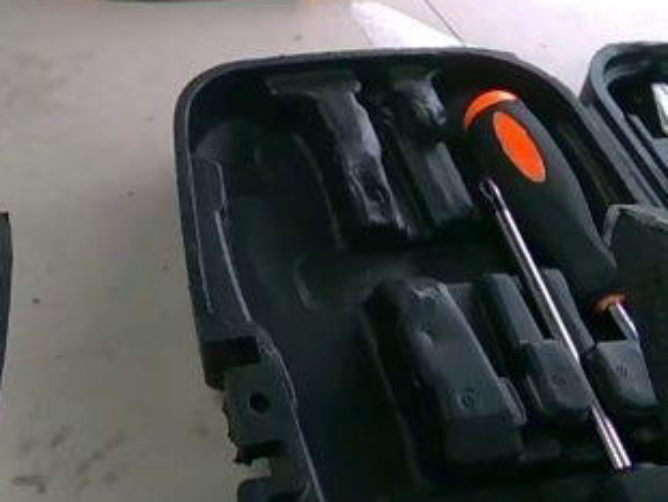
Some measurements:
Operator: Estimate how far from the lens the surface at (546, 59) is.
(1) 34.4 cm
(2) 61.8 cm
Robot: (1) 34.4 cm
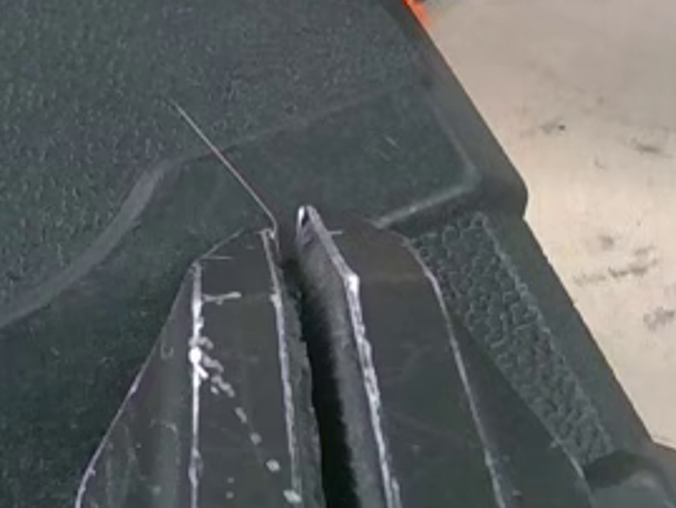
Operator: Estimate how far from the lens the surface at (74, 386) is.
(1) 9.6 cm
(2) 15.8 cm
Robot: (1) 9.6 cm
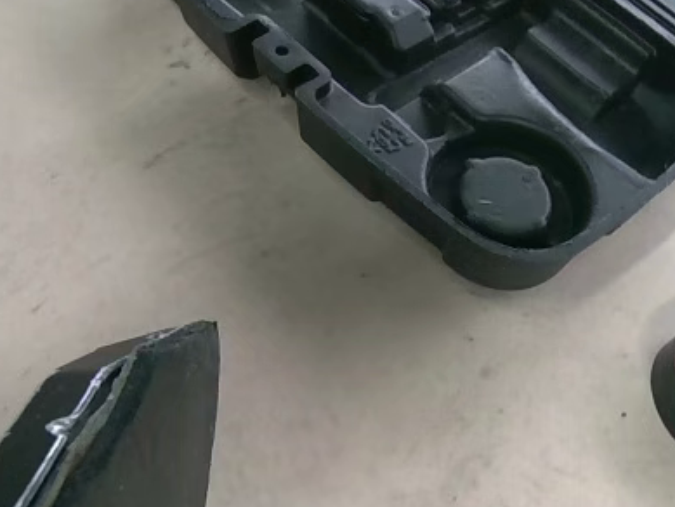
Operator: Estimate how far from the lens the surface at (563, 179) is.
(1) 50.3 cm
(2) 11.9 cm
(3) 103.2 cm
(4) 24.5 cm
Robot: (4) 24.5 cm
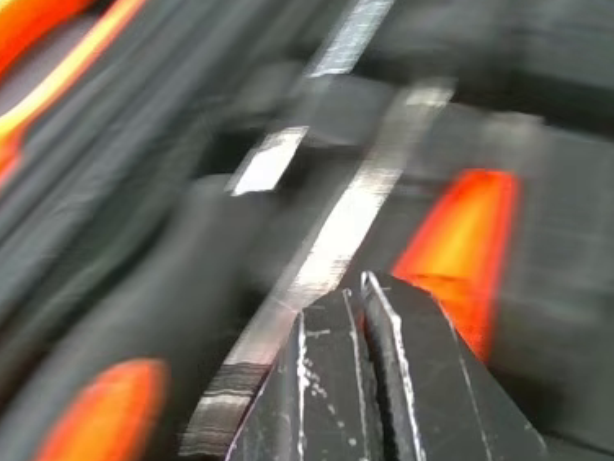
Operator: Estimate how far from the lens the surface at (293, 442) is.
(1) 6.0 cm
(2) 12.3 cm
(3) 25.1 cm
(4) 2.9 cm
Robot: (1) 6.0 cm
